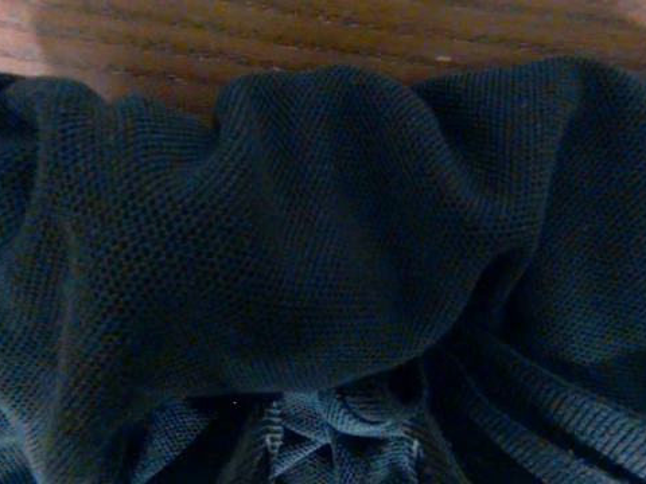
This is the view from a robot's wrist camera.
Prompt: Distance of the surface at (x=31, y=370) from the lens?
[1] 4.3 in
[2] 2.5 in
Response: 2

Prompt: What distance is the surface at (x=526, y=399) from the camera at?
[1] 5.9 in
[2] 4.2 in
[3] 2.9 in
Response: 3

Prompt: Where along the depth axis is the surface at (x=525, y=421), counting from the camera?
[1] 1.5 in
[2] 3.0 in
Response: 2

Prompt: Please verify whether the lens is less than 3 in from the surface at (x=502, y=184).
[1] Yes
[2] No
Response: 1

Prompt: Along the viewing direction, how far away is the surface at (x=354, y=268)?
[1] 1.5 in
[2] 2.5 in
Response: 2

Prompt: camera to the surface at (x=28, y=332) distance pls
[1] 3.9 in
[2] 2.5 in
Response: 2

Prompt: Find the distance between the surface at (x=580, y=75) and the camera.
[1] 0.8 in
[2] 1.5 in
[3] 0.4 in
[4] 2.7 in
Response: 4

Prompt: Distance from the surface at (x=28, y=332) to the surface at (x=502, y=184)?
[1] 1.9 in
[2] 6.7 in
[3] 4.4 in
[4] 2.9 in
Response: 4

